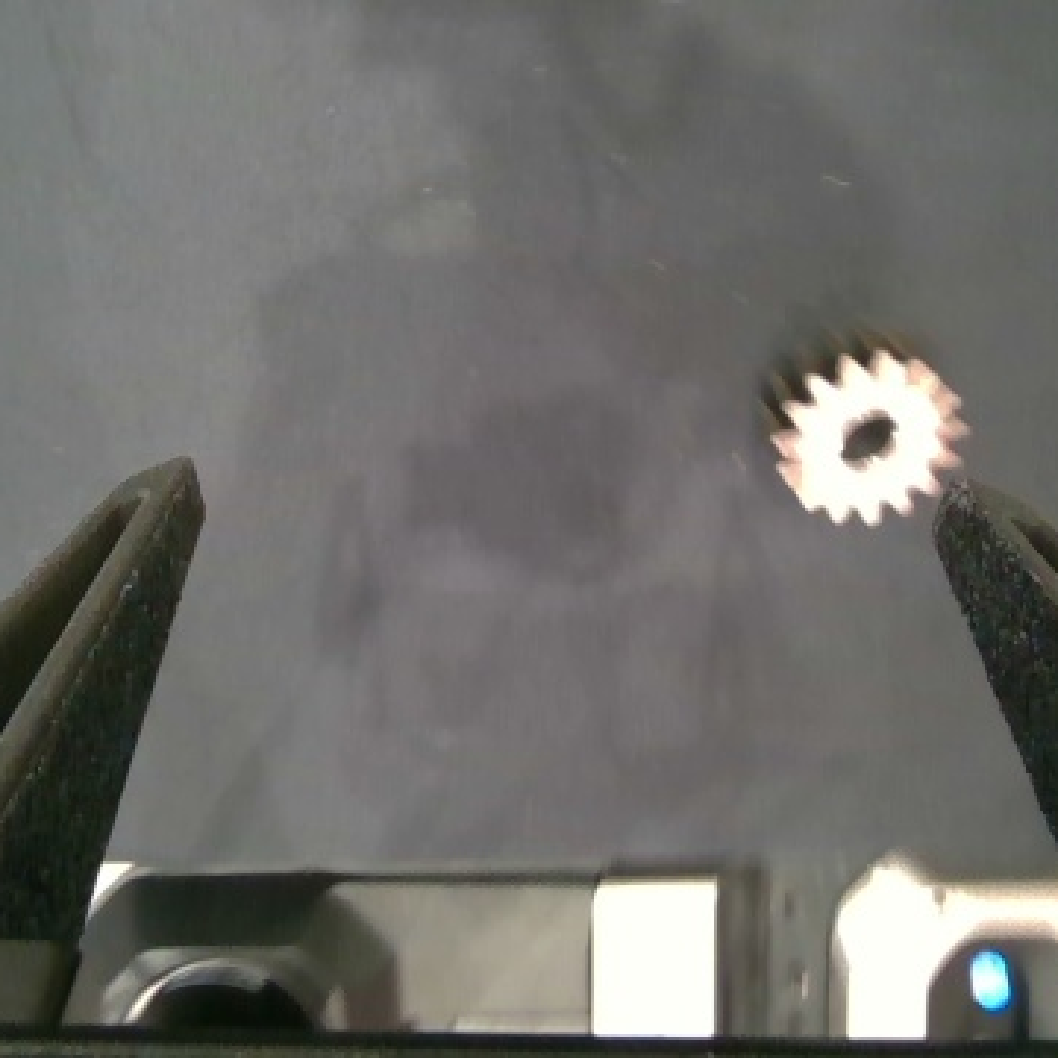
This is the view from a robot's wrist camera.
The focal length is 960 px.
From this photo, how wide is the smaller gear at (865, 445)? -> 4.0 centimeters
